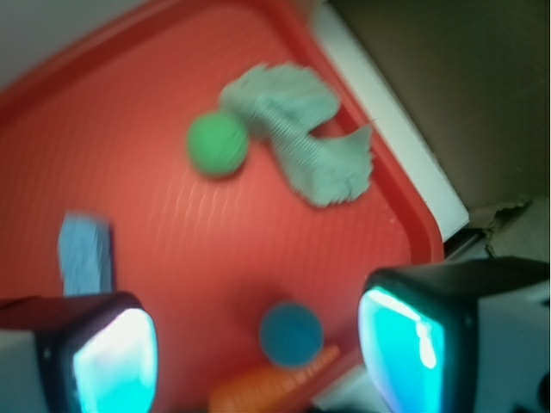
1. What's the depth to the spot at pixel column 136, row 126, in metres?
0.202 metres or so.
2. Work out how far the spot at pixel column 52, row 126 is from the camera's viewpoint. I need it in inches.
7.7 inches.
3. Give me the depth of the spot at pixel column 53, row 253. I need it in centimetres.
It's 18.9 centimetres away.
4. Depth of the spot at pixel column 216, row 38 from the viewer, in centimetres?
That's 21.2 centimetres.
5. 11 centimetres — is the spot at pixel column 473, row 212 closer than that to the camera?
no
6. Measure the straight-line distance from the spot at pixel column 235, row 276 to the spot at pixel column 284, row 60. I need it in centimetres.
~16.6 centimetres
